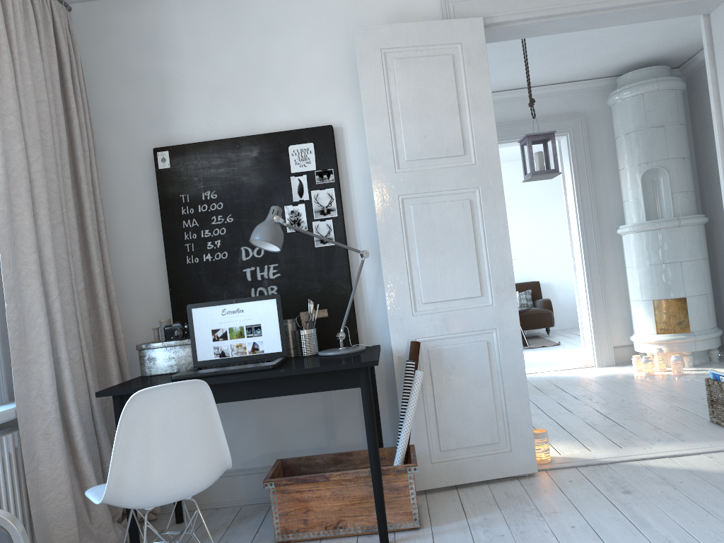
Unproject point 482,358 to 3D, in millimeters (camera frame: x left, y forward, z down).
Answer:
(-605, 3149, 381)

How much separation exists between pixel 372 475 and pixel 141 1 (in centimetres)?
270

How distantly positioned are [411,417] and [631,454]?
1.31 meters

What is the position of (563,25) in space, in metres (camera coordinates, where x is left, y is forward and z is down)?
(-1.08, 3.35, -1.37)

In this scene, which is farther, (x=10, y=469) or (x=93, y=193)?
(x=93, y=193)

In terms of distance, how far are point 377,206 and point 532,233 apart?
7.58 meters

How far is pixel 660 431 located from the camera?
3700 mm

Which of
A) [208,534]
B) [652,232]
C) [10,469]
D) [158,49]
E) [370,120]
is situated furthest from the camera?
[652,232]

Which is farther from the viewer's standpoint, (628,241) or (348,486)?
(628,241)

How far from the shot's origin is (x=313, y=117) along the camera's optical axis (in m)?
3.30

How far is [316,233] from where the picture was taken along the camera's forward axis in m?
3.24

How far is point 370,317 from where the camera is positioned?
3.28 m

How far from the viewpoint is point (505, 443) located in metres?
3.16

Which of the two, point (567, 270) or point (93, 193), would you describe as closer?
point (93, 193)

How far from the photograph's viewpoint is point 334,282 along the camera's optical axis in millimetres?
3231

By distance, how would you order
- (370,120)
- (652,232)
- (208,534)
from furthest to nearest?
(652,232) > (370,120) > (208,534)

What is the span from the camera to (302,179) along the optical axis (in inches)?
128

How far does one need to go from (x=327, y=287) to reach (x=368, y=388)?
2.71 feet

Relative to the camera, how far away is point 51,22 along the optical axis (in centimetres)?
298

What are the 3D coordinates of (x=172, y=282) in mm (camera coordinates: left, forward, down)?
(987, 3270, -3)

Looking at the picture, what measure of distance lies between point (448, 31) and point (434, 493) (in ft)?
7.59

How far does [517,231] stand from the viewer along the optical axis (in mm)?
10190

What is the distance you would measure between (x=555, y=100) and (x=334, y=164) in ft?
12.6
